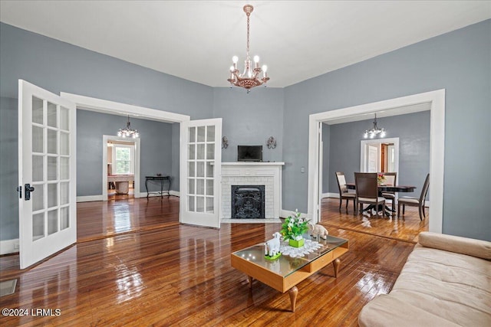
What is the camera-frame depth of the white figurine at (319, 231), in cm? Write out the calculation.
Edges: (309, 231), (328, 231)
Actual size across the view ~ 22.4 cm
Apparent size = 328 - 309 = 19 px
Focal length ~ 230 px
Depth = focal length * actual size / apparent size = 230 * 22.4 / 19 = 271.2 cm
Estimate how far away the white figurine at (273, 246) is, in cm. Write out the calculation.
Edges: (275, 232), (273, 258)
Actual size across the view ~ 23.7 cm
Apparent size = sqrt((275 - 273)**2 + (258 - 232)**2) = 26 px
Depth = focal length * actual size / apparent size = 230 * 23.7 / 26 = 209.7 cm
